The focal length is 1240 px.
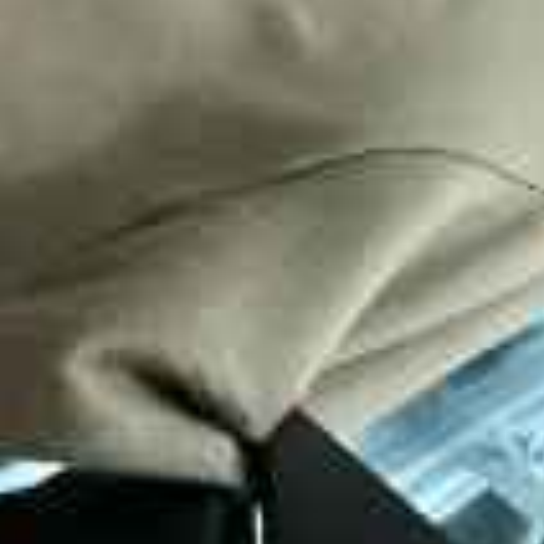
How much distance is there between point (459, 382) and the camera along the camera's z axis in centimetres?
54.3

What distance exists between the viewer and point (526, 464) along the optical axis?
0.508 m

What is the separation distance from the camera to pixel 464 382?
1.784 feet

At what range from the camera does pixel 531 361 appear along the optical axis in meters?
0.584

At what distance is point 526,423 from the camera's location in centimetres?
55.7

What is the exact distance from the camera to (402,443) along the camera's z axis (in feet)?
1.605

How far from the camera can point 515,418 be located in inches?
21.69
